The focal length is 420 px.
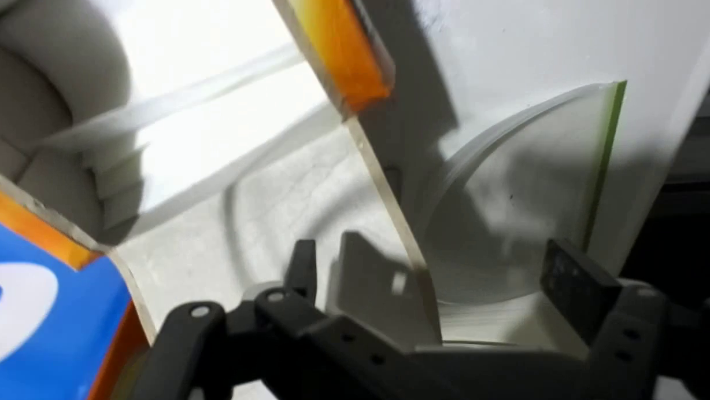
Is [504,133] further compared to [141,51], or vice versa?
[504,133]

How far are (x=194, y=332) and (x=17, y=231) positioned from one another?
0.15 metres

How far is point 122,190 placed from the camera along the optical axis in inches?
9.70

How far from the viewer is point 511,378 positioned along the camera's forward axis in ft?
0.29

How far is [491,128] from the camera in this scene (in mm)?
337

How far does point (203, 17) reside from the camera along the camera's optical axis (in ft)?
0.82

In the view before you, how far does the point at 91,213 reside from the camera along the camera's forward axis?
0.22 metres

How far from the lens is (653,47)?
316 mm

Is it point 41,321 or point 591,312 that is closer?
point 591,312

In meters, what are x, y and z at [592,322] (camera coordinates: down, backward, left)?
(0.038, -0.130, -0.073)

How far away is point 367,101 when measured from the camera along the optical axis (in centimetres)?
17.9

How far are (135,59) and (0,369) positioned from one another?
6.96 inches

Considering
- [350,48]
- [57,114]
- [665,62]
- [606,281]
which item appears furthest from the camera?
[665,62]

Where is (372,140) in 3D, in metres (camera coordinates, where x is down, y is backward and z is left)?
(-0.047, -0.334, -0.013)

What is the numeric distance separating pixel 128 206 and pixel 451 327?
0.34 metres

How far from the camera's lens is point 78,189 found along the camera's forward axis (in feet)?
0.74

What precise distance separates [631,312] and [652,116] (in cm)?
31.2

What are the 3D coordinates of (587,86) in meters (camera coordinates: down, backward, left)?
(-0.087, -0.326, -0.178)

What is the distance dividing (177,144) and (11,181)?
8.8cm

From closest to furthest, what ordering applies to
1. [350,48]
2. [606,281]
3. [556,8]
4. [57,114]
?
[606,281] → [350,48] → [57,114] → [556,8]

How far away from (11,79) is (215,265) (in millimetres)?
151

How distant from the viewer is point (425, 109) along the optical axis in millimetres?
323

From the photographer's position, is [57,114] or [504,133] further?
[504,133]
